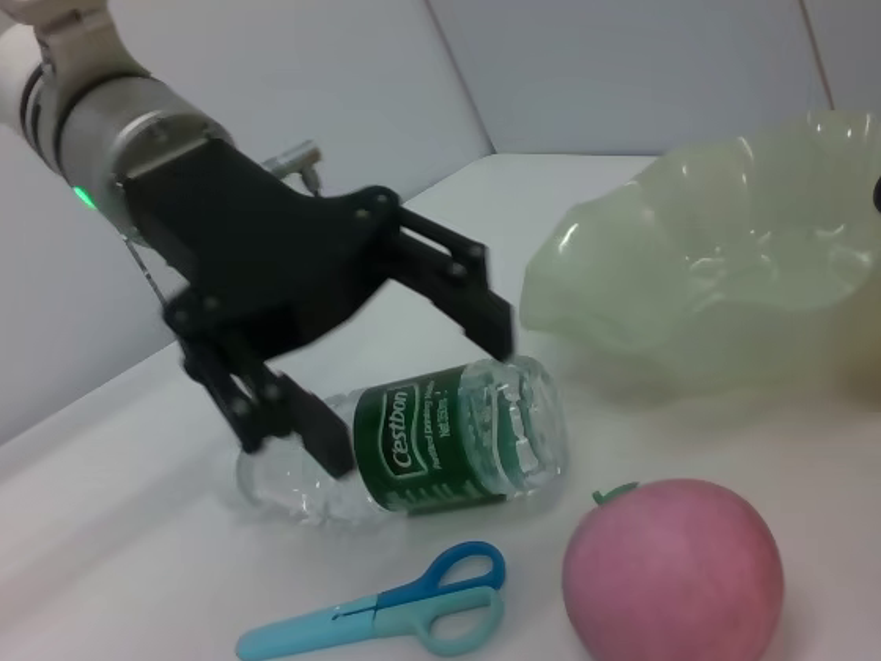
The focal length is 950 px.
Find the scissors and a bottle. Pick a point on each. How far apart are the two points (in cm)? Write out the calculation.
Scissors: pixel (406, 609), depth ≈ 38.1 cm
Bottle: pixel (460, 436), depth ≈ 40.5 cm
Gap in the image plane ≈ 6.9 cm
Depth gap = 40.5 - 38.1 = 2.4 cm
Straight-line distance = √(gap in the image plane² + depth gap²) = √(6.9² + 2.4²) = 7.3 cm
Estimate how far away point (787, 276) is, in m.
0.494
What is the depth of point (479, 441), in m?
0.403
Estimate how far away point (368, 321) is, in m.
0.696
